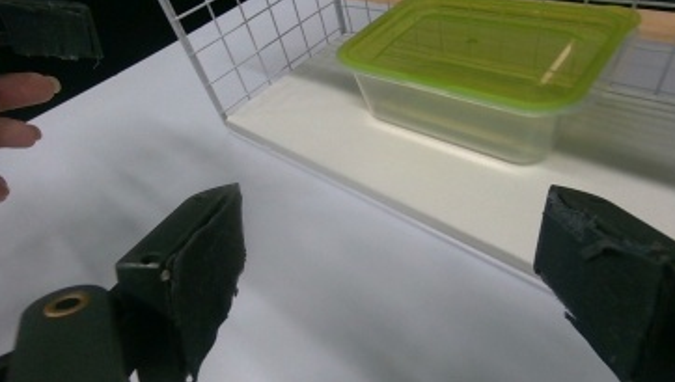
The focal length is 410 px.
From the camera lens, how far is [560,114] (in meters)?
0.186

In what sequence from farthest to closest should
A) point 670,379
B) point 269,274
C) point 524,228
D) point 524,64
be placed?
point 524,64, point 269,274, point 524,228, point 670,379

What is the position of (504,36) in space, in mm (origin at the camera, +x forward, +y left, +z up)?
(268, -112, 104)

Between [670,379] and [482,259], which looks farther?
[482,259]

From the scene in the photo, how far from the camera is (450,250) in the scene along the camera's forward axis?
217 mm

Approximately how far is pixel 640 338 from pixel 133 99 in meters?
0.460

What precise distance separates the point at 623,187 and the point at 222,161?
0.263 meters

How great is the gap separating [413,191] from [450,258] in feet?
0.144

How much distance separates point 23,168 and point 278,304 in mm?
309

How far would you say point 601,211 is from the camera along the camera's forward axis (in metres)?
0.074

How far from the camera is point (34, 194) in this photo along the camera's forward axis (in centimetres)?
34.1

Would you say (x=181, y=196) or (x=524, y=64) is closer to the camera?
(x=524, y=64)

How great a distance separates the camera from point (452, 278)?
20.5 centimetres

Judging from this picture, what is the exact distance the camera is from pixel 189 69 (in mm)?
446

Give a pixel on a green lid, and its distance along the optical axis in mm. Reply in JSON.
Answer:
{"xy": [496, 51], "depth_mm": 270}

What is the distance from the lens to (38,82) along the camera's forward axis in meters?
0.213

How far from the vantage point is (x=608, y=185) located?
0.205 m

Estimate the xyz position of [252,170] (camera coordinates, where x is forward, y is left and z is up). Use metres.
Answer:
(0.301, 0.062, 0.015)
